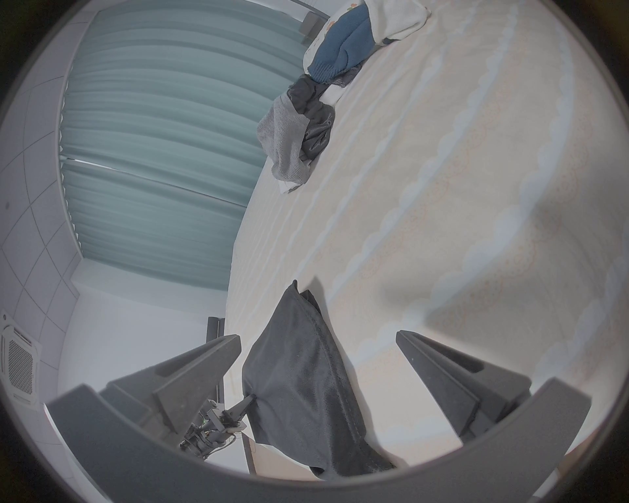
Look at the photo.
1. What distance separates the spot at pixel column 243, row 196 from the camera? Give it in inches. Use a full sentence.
From where the picture was taken, the spot at pixel column 243, row 196 is about 59.2 inches away.
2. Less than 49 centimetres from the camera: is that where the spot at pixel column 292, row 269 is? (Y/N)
Y
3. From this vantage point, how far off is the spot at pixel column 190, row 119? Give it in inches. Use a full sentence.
The spot at pixel column 190, row 119 appears at a camera distance of 36.5 inches.
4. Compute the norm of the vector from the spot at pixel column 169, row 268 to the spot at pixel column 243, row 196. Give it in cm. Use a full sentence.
The real-world distance between the spot at pixel column 169, row 268 and the spot at pixel column 243, row 196 is approximately 156.0 centimetres.
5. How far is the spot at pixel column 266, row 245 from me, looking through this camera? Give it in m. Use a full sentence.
The camera sees the spot at pixel column 266, row 245 at a depth of 0.485 metres.
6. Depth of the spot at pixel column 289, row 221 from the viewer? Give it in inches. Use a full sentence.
The spot at pixel column 289, row 221 has a depth from the camera of 14.2 inches.
